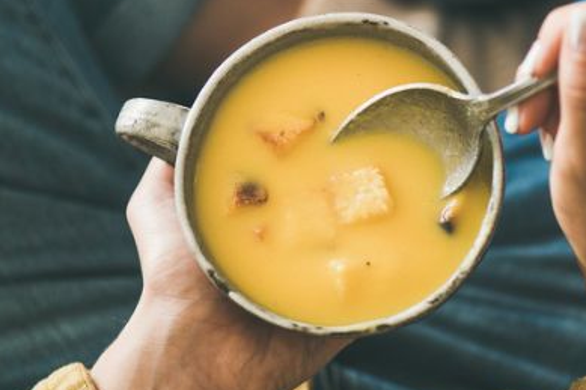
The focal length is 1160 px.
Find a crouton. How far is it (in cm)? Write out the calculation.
Location: (359, 195)
Opposite edges: (332, 198), (387, 193)
Apparent size = √((387 - 332)² + (198 - 193)²) = 55 px
True size ≈ 2.2 cm
Distance = focal length · true size / apparent size = 1160 · 2.2 / 55 = 46.4 cm
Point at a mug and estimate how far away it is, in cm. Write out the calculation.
Location: (195, 122)
Opposite edges: (119, 113), (502, 188)
Apparent size = √((502 - 119)² + (188 - 113)²) = 390 px
True size ≈ 15.0 cm
Distance = focal length · true size / apparent size = 1160 · 15.0 / 390 = 44.6 cm
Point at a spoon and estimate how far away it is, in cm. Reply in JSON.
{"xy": [470, 116], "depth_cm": 43.9}
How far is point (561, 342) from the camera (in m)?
0.602
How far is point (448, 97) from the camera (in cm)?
44.1
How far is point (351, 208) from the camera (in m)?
0.450
